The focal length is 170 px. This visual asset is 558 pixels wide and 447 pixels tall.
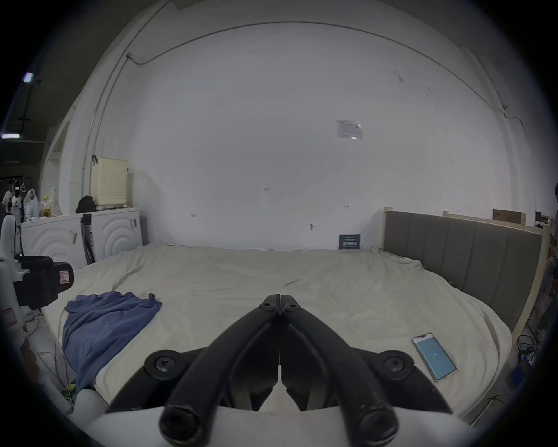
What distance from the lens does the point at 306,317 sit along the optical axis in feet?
0.255

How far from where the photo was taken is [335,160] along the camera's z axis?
1.165 m

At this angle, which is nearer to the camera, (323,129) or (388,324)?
(388,324)

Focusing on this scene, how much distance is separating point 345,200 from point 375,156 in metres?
0.465

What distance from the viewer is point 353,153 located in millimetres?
1144

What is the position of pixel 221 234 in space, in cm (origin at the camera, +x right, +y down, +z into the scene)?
(-46.8, 8.8, 129.6)

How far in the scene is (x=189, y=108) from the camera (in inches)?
46.31

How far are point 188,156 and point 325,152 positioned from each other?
1.157 meters

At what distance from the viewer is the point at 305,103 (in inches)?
43.86

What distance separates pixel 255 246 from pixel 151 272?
0.785 meters

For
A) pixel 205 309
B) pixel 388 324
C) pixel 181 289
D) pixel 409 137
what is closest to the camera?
pixel 388 324

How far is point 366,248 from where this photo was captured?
1.216 meters

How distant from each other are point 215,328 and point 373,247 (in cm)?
110.5

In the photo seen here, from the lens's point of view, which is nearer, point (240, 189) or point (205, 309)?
point (205, 309)

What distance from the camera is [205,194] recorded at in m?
1.272

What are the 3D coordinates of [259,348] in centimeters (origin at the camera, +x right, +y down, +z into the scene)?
(-0.9, 6.1, 6.6)

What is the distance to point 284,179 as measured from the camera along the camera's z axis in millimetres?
1214

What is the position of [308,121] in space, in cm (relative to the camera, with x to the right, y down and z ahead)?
(23.2, -81.0, 113.8)

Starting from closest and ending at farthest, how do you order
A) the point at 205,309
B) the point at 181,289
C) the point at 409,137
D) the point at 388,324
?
the point at 388,324 → the point at 205,309 → the point at 181,289 → the point at 409,137

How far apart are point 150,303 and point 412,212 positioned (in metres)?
1.815

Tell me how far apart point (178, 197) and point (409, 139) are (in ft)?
7.101

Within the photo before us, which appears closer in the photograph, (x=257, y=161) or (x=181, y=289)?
(x=181, y=289)

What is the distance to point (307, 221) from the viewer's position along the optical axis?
1236 mm
